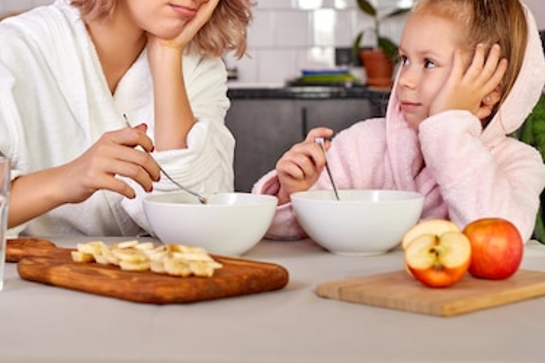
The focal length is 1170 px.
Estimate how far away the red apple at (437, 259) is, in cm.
114.1
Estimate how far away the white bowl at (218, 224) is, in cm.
136.5
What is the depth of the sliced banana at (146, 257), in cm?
118.6
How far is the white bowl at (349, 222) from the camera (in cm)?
140.0
